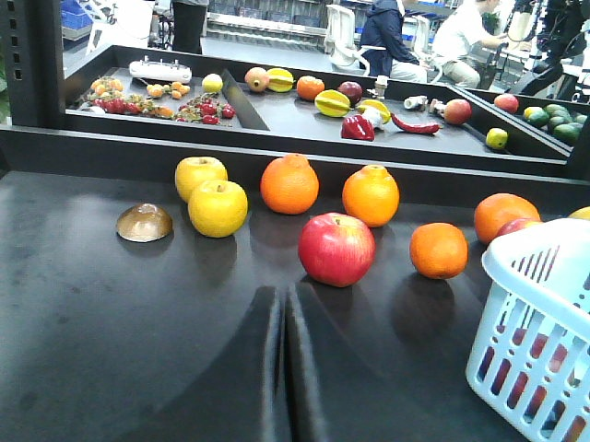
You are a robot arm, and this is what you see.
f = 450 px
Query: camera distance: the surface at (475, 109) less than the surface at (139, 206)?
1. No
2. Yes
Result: 1.
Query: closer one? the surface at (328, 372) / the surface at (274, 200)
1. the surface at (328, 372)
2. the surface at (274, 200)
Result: 1.
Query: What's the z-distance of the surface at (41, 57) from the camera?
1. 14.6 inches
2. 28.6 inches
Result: 2.
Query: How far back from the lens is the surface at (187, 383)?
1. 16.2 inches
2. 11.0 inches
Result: 1.
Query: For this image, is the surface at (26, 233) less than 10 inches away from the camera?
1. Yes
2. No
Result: 2.
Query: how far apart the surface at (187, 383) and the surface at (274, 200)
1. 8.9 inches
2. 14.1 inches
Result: 2.
